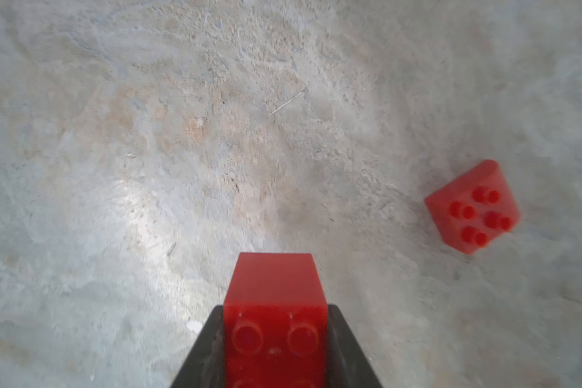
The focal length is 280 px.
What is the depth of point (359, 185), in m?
0.170
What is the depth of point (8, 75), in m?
0.152
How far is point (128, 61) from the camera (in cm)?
15.6
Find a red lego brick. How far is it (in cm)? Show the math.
Position in the image: (276, 303)
Opposite edges: (224, 322), (326, 322)
Apparent size = 326 - 224 = 102 px
True size ≈ 3.0 cm
Distance from the camera = focal length × true size / apparent size = 280 × 3.0 / 102 = 8.2 cm
